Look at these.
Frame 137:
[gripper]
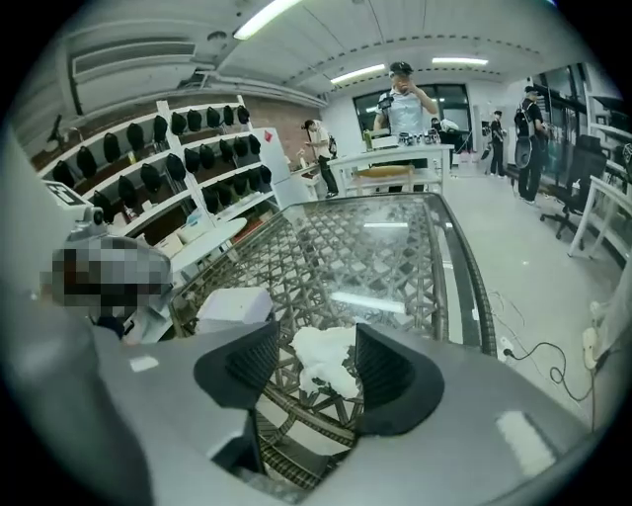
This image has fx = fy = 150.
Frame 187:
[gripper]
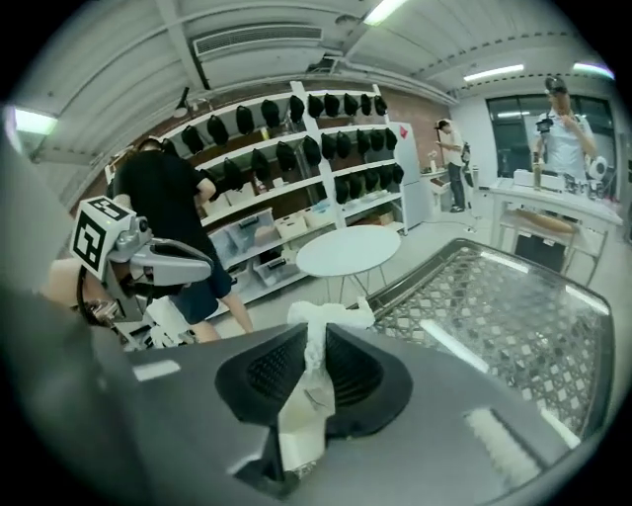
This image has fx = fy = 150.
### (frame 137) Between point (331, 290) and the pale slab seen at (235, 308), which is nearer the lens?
The pale slab seen at (235, 308)

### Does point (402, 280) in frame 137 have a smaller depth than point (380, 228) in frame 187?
Yes

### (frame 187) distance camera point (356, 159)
1.849 m

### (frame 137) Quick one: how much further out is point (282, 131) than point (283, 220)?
2.124 m

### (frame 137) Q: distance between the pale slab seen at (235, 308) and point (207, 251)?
0.455 m

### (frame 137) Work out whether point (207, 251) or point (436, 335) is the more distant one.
Point (207, 251)

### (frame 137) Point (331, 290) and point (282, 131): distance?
3.700 m

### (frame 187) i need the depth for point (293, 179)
1.763 m

